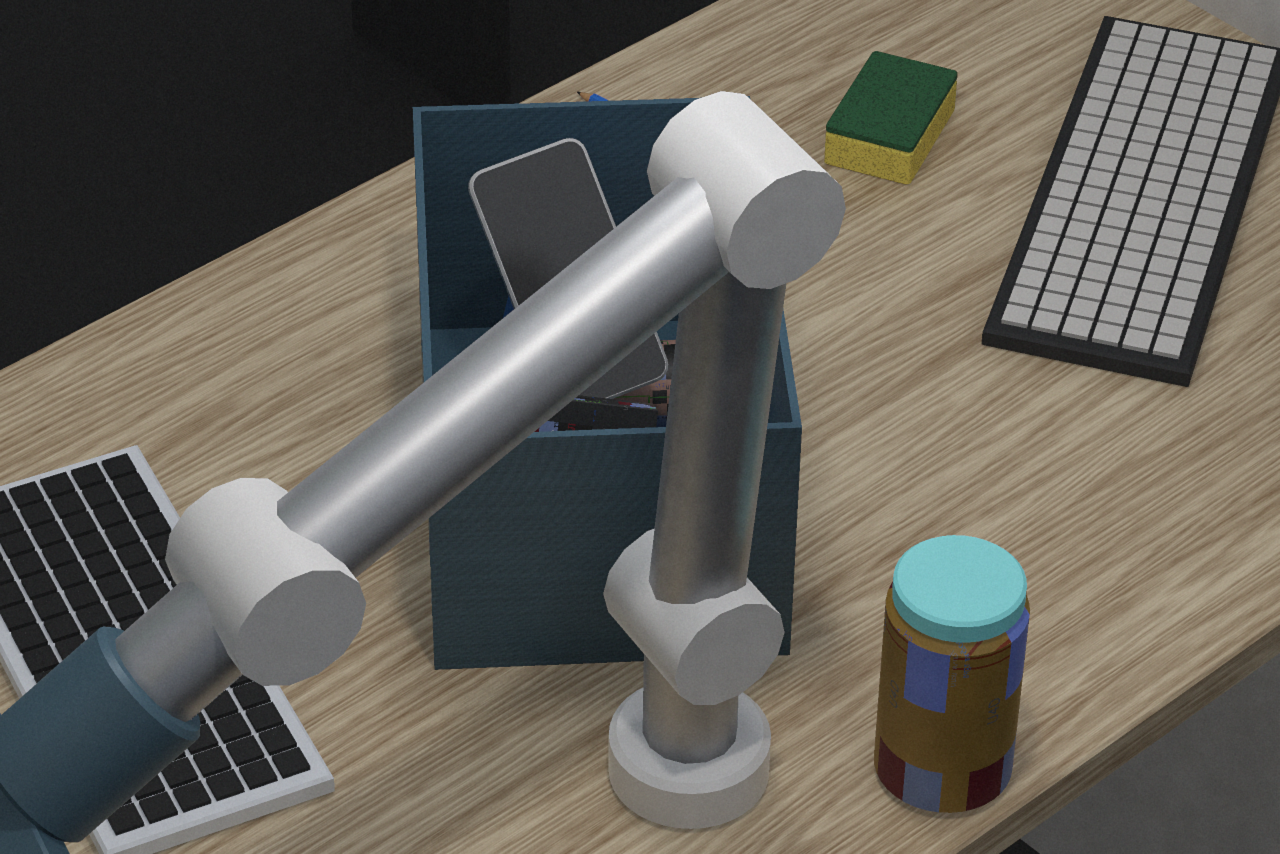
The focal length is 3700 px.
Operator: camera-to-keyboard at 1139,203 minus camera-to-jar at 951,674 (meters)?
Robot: Roughly 0.46 meters farther from the camera.
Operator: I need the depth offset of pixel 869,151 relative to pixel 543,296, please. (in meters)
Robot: About 0.68 meters further away.
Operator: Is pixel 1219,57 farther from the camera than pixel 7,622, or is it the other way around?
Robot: I'd go with pixel 1219,57.
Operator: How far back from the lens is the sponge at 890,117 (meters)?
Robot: Estimated at 2.42 meters.
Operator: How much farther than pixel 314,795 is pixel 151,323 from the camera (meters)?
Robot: Just about 0.31 meters.
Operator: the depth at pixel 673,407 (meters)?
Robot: That's 1.84 meters.
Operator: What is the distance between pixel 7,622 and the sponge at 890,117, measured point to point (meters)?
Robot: Best guess: 0.69 meters.
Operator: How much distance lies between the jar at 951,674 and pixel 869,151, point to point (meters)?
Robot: 0.58 meters or so.
